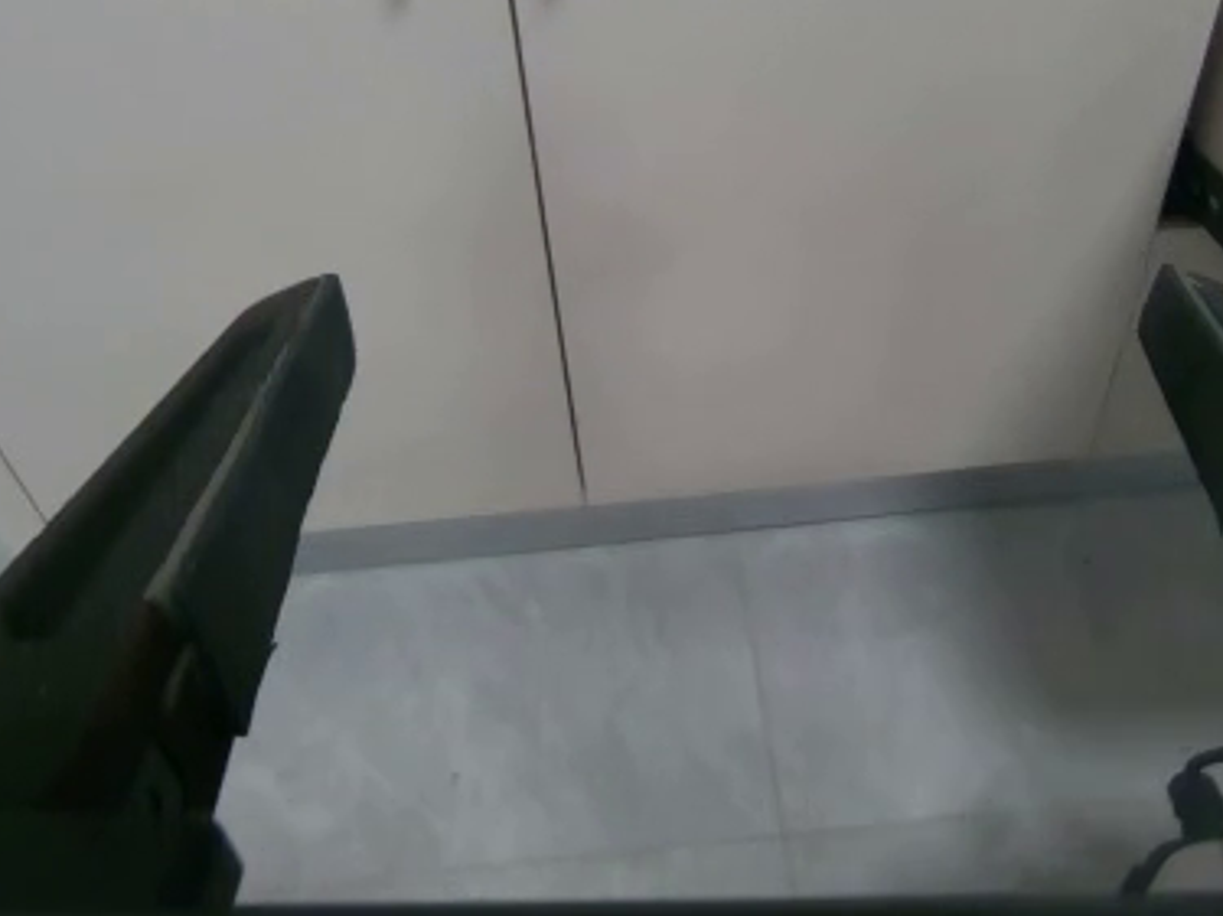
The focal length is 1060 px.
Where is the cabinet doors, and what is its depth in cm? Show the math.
Pixel: (875, 50)
Endpoints: (546, 127), (1178, 127)
Span in the image = 1178 - 546 = 632 px
True span ~ 40.7 cm
Distance from the camera = focal length * true span / span in the image = 1060 * 40.7 / 632 = 68.3 cm
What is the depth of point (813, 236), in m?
0.71
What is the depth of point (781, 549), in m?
0.95
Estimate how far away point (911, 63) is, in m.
0.63
